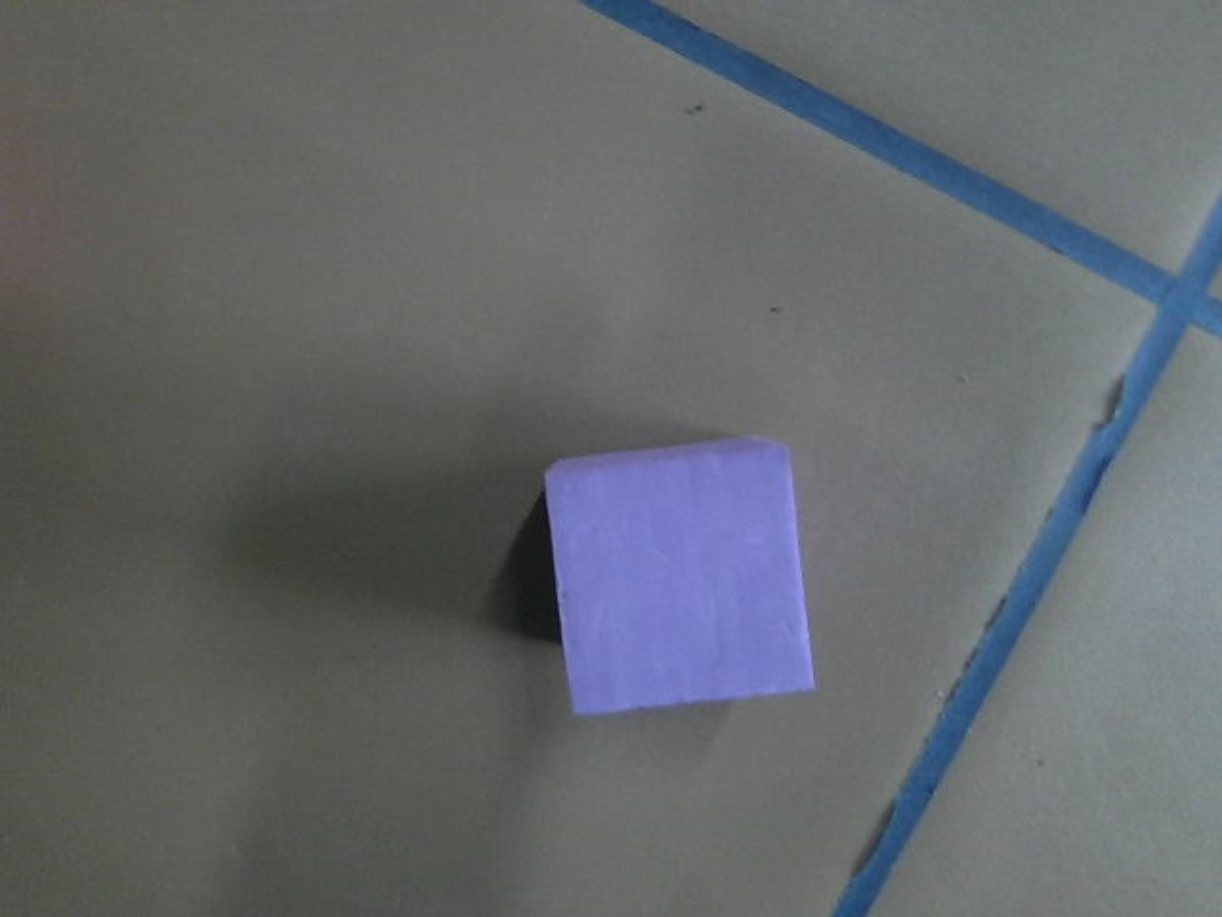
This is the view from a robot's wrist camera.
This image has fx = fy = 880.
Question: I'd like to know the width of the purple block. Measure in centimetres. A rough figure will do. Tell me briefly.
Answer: Best guess: 6 cm.

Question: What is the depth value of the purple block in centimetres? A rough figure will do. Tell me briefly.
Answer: Roughly 21 cm.

